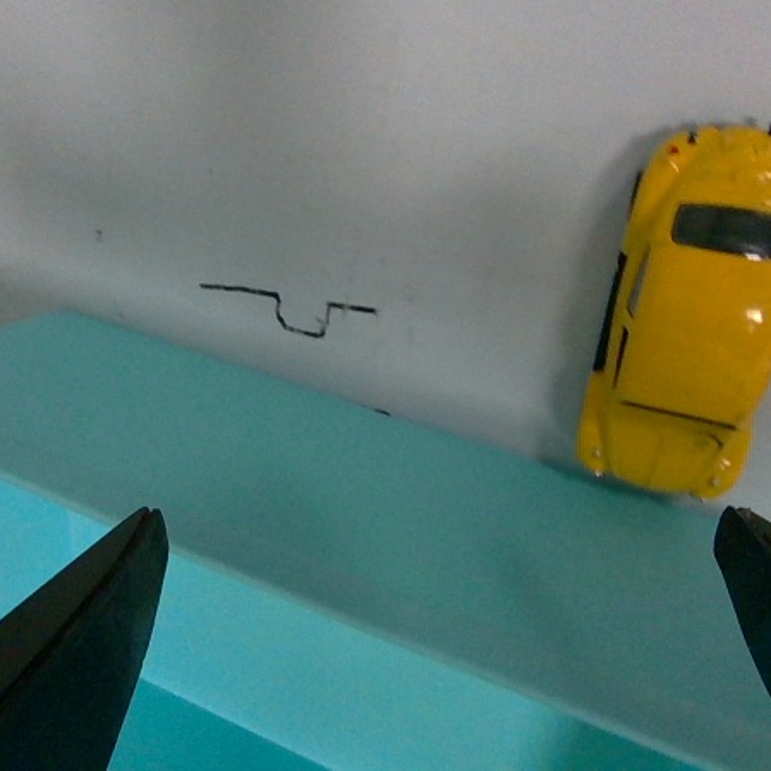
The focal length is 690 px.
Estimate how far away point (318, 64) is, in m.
0.214
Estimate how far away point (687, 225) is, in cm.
16.6
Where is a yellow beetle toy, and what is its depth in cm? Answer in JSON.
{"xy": [706, 304], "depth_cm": 16.8}
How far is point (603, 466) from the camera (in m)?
0.205
